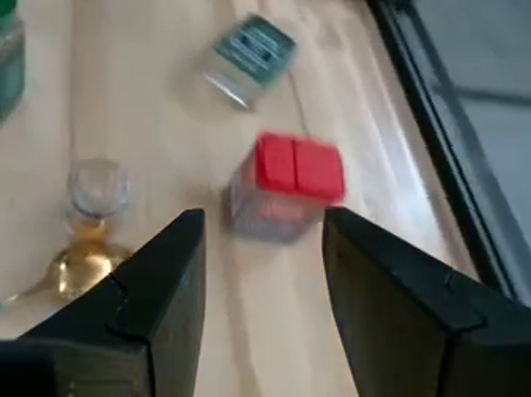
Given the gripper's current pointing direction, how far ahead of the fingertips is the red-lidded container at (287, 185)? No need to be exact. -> 21 cm.
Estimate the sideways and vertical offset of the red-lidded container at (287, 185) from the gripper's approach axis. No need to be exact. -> Right: 3 cm / down: 8 cm.
